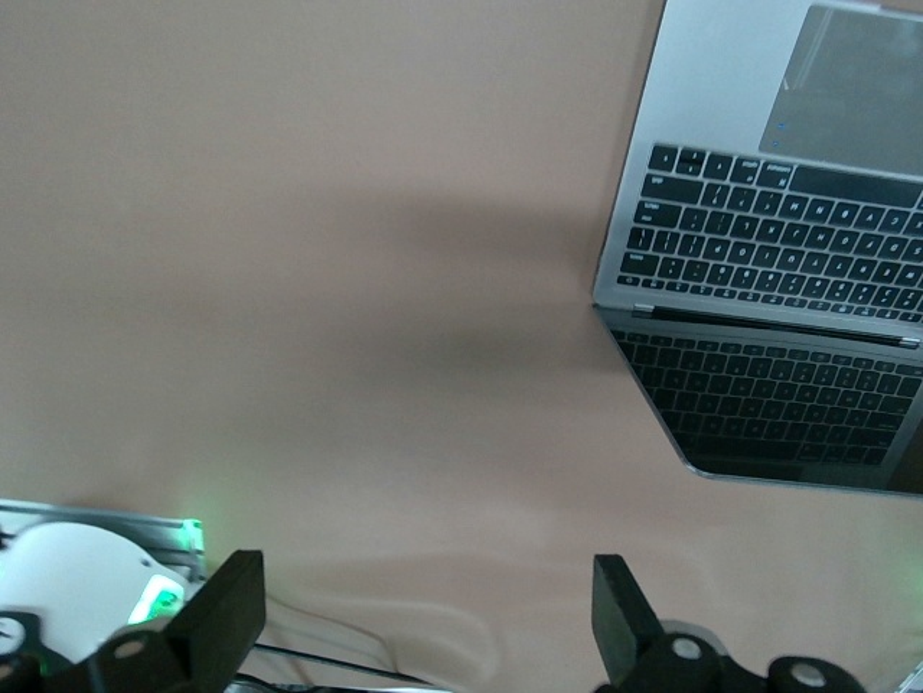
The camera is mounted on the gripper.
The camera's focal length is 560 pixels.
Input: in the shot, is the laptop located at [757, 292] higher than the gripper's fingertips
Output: yes
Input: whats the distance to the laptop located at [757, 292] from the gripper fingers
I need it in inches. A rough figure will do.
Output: about 14in
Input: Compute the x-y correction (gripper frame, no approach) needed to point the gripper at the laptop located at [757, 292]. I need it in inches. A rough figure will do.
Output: 9in to the right / 3in up
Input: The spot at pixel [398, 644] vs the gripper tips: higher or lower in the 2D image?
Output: lower
